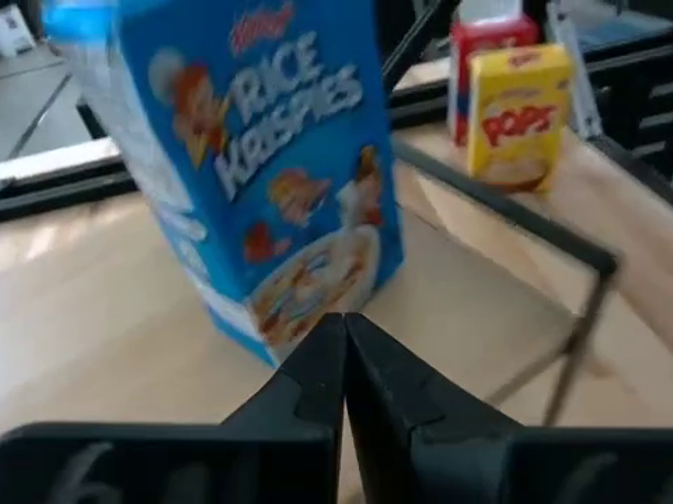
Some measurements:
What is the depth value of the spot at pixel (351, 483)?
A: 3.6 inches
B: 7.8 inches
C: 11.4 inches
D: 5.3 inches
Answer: D
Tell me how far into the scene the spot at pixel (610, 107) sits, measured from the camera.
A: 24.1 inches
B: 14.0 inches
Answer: A
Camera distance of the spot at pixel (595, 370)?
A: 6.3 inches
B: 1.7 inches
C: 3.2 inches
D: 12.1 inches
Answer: D
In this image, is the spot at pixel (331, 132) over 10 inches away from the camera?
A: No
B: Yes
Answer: A
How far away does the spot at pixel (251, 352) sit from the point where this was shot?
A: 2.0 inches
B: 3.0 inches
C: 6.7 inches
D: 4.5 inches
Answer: C
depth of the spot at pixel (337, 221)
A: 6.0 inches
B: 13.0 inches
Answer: A
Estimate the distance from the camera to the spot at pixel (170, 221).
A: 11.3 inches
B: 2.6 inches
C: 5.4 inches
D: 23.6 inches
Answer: C
